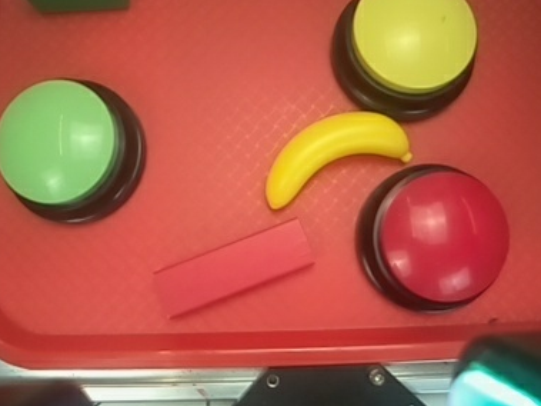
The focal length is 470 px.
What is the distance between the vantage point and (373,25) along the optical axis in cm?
26.9

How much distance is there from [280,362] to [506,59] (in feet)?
0.780

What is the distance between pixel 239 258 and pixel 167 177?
68 millimetres

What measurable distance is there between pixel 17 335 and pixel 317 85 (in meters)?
0.239

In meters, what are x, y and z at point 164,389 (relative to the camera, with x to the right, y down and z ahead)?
(-0.063, 0.111, 0.273)

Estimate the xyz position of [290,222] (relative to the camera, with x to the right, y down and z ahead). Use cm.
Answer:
(1.2, 1.1, 27.6)

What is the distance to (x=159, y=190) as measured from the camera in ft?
0.958

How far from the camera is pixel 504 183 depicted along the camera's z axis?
0.290 meters

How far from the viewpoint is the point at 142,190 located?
29.2 centimetres

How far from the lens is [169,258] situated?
0.939 feet

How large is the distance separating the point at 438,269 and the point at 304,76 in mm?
143

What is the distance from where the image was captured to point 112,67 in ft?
0.994

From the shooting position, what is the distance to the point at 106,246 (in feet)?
0.944

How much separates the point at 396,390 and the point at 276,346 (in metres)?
0.074

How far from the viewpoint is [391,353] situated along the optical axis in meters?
0.264

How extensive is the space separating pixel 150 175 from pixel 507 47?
0.242 m

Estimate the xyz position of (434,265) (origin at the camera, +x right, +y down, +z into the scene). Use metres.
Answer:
(0.089, 0.033, 0.250)

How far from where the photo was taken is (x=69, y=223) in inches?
11.29
